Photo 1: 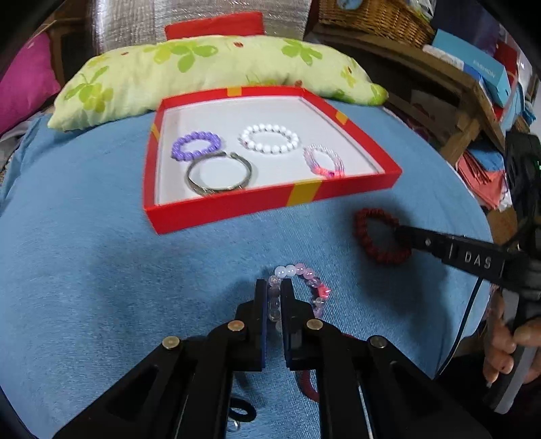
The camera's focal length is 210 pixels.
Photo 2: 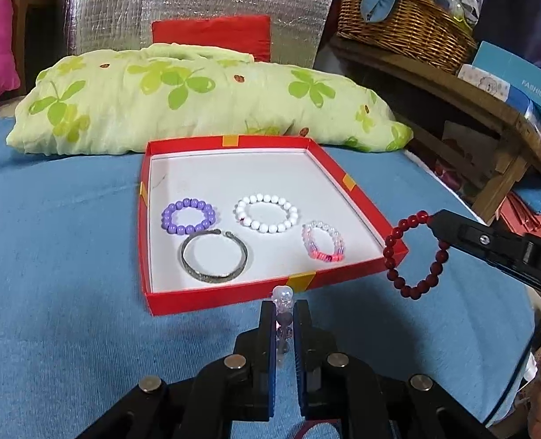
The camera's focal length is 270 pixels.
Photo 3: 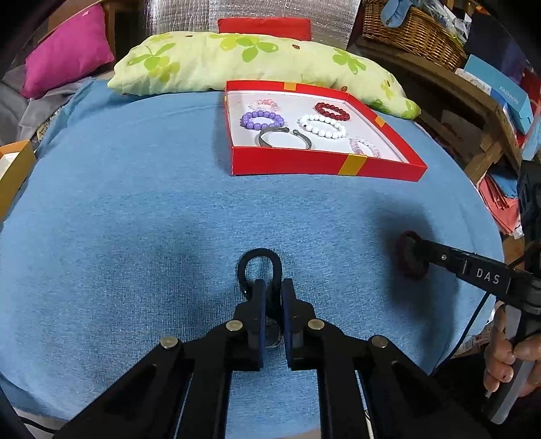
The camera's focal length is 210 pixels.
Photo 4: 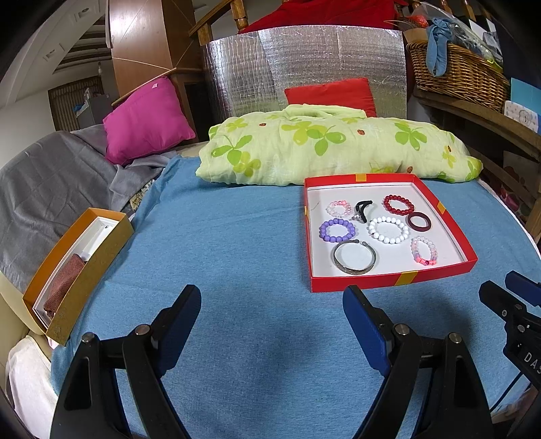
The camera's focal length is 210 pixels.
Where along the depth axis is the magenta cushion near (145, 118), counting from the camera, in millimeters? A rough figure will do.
616 mm
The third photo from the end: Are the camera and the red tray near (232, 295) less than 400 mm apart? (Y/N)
Y
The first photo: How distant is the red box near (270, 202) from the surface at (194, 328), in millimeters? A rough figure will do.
112 mm
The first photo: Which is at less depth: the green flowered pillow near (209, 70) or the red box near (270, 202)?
the red box
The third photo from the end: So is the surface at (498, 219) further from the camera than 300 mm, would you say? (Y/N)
Y
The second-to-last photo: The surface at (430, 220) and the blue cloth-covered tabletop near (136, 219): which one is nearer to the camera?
the blue cloth-covered tabletop near (136, 219)
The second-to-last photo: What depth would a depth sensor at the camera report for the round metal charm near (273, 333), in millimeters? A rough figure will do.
119 mm
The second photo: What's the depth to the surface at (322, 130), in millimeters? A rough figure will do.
471 mm
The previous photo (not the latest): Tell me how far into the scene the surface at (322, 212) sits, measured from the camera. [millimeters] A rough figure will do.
179 mm
